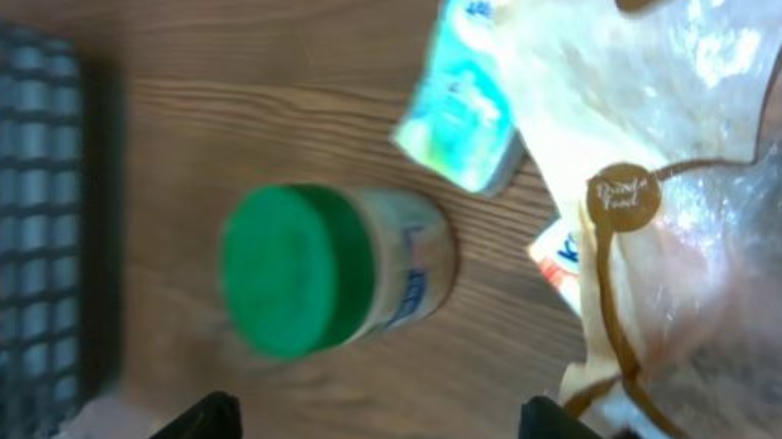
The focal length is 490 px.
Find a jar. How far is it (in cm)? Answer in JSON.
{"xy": [339, 254], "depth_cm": 16.7}
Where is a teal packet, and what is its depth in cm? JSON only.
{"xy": [453, 136], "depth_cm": 19.6}
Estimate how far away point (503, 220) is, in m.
0.214
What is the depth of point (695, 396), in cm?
13.0
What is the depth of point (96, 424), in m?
0.511
